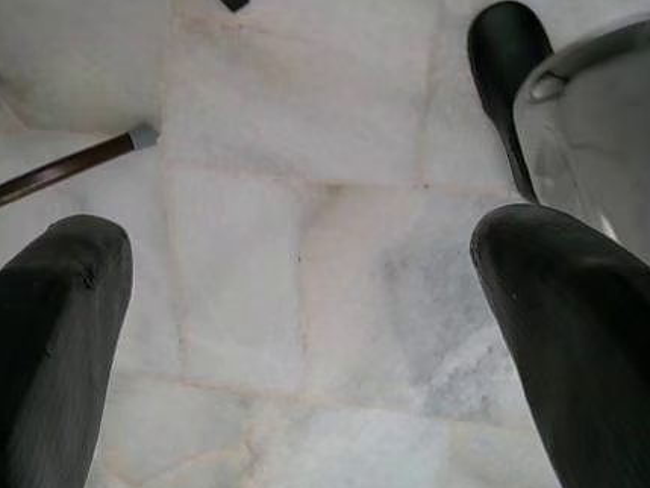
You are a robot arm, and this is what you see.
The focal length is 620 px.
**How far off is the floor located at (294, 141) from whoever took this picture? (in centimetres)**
It's about 62.1 cm away.

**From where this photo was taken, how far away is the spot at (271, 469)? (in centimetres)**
74.0 cm from the camera.

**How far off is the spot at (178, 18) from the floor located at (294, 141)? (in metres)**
That's roughly 0.171 m.

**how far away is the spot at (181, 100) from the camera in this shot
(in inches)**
The spot at (181, 100) sits about 24.5 in away.

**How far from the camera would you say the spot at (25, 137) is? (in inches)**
Depth: 25.9 in.

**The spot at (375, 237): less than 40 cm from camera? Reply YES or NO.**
NO.

